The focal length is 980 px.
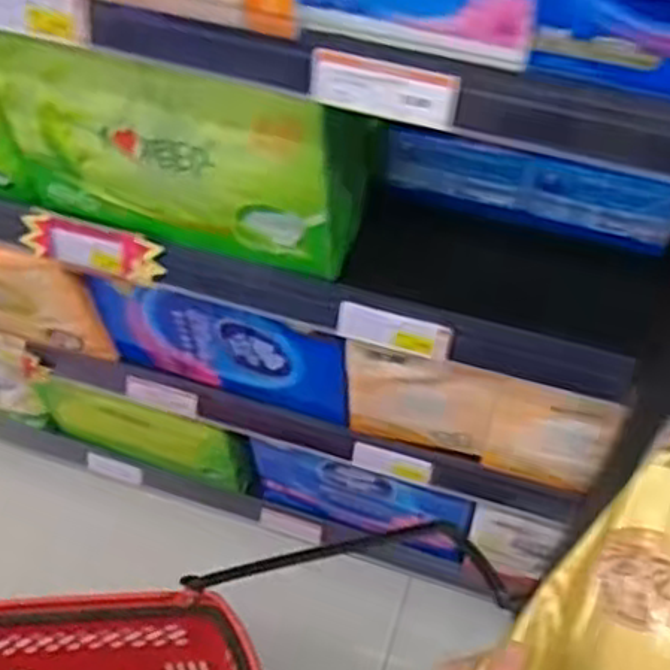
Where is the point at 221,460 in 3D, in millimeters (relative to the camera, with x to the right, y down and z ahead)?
(-167, 185, 1429)

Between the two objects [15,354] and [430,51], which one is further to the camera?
[15,354]

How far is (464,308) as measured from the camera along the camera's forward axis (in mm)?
1072

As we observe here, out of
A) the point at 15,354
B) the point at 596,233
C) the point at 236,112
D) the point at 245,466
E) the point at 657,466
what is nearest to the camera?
the point at 657,466

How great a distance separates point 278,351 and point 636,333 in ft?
1.313

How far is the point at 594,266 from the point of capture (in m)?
1.058

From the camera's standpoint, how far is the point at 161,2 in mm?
666

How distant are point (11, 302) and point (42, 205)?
21.5 cm

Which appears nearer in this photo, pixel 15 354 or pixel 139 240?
pixel 139 240

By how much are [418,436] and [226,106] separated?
1.609ft

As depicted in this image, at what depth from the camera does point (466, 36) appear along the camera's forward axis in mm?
616

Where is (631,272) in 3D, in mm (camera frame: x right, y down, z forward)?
(321, -68, 1062)

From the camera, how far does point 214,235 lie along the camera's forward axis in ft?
2.931

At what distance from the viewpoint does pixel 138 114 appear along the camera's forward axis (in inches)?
31.79

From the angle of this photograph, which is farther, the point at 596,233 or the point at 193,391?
the point at 193,391

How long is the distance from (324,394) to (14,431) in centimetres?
66.6

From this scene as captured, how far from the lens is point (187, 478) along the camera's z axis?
148.2cm

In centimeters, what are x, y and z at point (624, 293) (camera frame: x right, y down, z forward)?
(31.7, -4.6, 107.5)

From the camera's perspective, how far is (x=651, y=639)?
0.358 m

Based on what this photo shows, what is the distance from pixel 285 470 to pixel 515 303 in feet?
1.597

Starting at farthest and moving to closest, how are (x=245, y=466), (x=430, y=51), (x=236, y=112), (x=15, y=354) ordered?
1. (x=245, y=466)
2. (x=15, y=354)
3. (x=236, y=112)
4. (x=430, y=51)

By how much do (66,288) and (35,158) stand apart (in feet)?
0.727

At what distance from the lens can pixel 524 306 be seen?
41.85 inches
